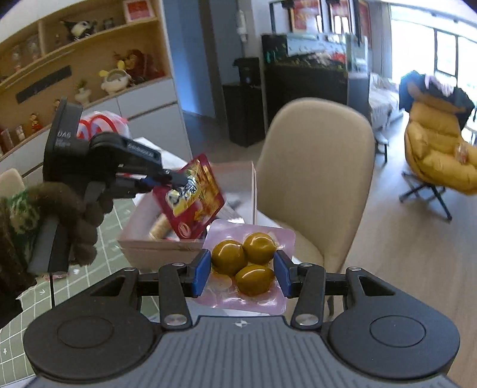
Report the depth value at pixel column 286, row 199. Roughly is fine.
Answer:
0.7 m
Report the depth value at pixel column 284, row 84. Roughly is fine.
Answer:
2.0 m
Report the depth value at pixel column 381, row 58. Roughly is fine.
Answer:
3.0 m
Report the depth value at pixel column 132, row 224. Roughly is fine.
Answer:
0.3 m
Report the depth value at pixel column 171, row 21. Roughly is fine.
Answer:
2.1 m
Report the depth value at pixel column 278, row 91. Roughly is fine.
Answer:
2.1 m
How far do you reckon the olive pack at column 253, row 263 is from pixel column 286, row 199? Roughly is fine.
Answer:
0.6 m
